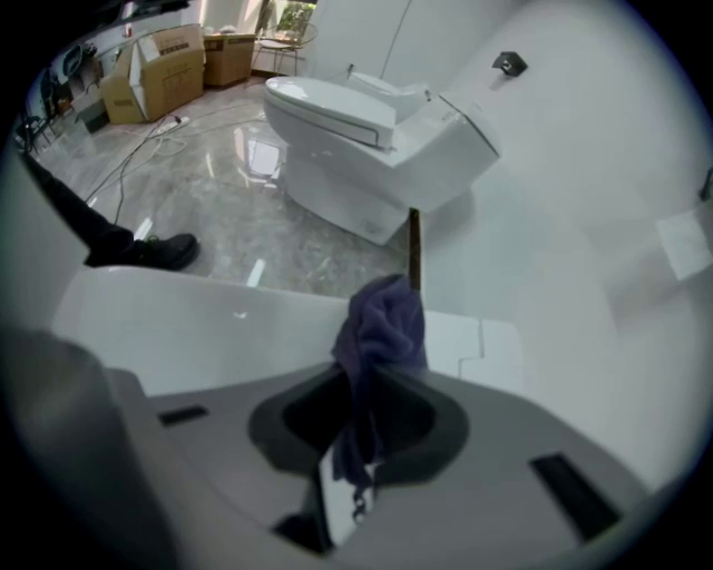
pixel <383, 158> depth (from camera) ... 16.2 inches.
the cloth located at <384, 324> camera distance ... 4.3 inches.
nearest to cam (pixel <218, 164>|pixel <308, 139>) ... Pixel <308, 139>.
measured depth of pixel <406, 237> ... 35.4 inches.
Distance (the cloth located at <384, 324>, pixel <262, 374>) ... 3.4 inches.
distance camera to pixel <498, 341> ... 7.4 inches.
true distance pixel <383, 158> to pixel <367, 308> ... 18.8 inches.
